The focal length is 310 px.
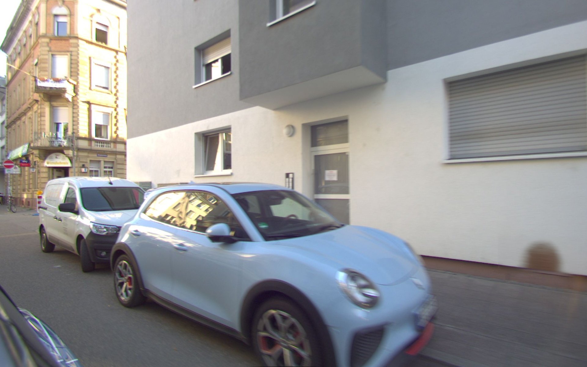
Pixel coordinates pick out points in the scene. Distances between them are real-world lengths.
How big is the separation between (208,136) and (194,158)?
84 centimetres

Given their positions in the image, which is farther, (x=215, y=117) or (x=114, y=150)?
(x=114, y=150)

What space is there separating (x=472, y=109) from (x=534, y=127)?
856mm

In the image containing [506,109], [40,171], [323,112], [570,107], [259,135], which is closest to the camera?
[570,107]

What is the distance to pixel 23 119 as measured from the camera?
27286 mm

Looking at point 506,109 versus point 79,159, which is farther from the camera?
point 79,159

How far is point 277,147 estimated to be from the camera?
722cm

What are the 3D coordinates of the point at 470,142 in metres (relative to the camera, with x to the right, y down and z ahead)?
(2.92, -0.63, 4.90)

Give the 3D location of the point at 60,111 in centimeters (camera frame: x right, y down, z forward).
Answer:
(-1731, -524, 2316)

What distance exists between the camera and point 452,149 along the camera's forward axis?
5.06 metres

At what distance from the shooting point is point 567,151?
3915mm

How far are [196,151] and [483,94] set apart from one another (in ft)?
24.9

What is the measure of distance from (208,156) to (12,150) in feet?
109

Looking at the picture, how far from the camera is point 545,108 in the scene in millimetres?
4322

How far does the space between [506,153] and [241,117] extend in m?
5.82

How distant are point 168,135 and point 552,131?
9975 millimetres

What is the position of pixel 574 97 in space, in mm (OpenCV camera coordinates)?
(3849, -1116, 4115)

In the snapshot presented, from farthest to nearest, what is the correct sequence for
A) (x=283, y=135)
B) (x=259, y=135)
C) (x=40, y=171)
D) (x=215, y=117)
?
(x=40, y=171) > (x=215, y=117) > (x=259, y=135) > (x=283, y=135)

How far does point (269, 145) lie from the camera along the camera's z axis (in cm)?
738

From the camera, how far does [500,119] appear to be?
15.2ft

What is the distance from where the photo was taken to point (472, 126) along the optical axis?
4.89m

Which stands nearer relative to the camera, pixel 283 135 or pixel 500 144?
pixel 500 144

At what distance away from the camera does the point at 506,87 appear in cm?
464
